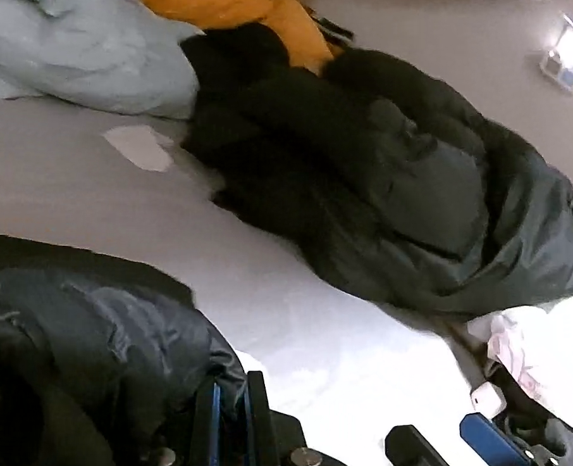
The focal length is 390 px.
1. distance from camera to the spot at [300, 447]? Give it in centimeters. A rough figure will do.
8cm.
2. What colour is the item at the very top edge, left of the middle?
Orange
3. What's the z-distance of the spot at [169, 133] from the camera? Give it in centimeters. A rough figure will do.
57cm.
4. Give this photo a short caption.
Dark crumpled bundles on a pale surface
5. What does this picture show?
It shows a pale surface with a large, crumpled black bundle on the right, another dark item at the lower left, and grey and orange items along the top.
